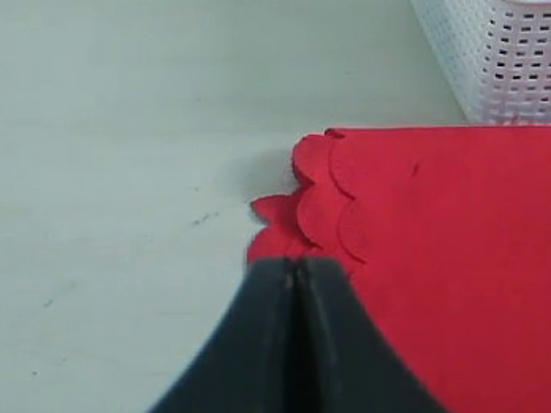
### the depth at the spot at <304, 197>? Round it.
37 centimeters.

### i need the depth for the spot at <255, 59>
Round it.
49 centimeters.

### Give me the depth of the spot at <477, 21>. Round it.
39 centimeters.

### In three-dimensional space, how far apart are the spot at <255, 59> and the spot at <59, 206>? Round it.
16 centimeters.

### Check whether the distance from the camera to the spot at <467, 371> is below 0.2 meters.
No.

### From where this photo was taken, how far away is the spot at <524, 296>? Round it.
34 centimeters.

